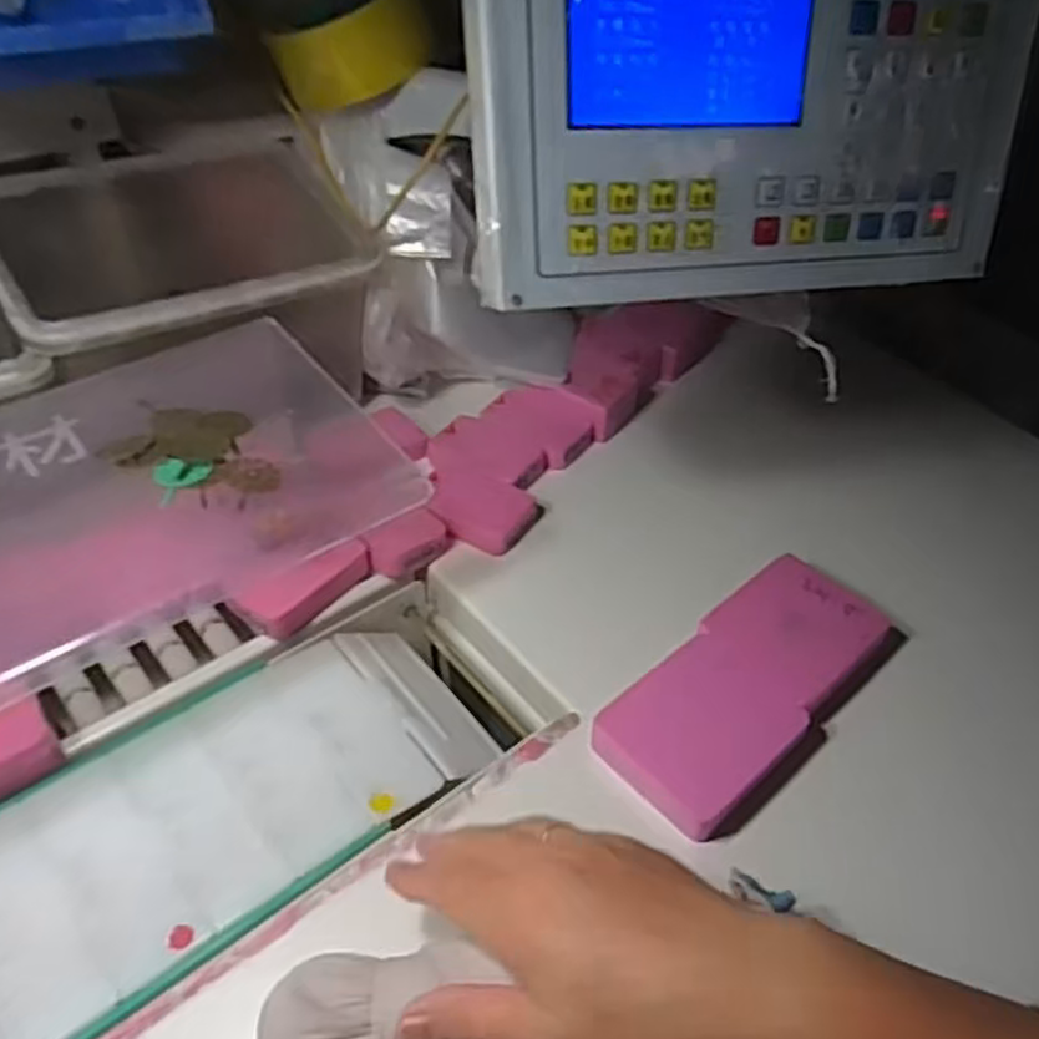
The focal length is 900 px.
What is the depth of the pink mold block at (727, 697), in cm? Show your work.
Endpoints: (848, 588), (640, 797)
Physical span ≈ 16.2 cm
Span in pixels = √((848 − 640)² + (797 − 588)²) = 295 px
Depth = focal length × physical span / span in pixels = 900 × 16.2 / 295 = 49.4 cm
